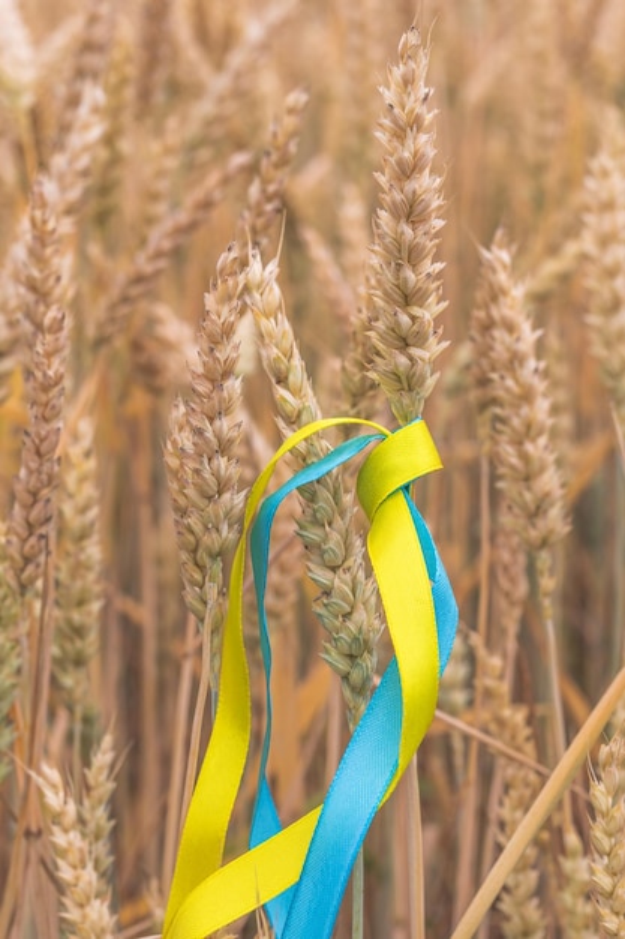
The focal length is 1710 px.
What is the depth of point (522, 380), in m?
0.432
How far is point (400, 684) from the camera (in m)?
0.332
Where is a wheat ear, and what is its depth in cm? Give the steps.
Location: (318, 506)
Endpoints: (255, 254), (354, 726)
Size in pixels = sqrt((354 - 255)^2 + (726 - 254)^2) = 482 px
Real size ≈ 9.5 cm
Distance from the camera = focal length * real size / size in pixels = 1710 * 9.5 / 482 = 33.7 cm
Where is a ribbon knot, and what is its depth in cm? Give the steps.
Location: (396, 465)
Endpoints: (360, 501), (429, 431)
Size in pixels = sqrt((429 - 360)^2 + (501 - 431)^2) = 98 px
Real size ≈ 1.9 cm
Distance from the camera = focal length * real size / size in pixels = 1710 * 1.9 / 98 = 33.2 cm
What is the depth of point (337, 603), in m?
0.335
